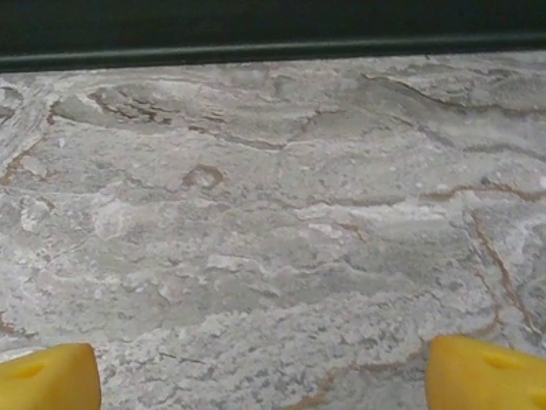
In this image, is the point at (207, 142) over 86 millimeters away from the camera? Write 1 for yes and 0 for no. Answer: 1
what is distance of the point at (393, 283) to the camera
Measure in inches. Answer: 6.8 inches
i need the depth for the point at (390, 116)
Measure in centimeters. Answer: 21.3 centimeters
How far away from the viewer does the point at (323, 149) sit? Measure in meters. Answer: 0.205 meters
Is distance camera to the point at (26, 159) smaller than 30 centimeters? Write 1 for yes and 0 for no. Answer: 1
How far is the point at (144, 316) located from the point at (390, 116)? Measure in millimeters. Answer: 120 millimeters
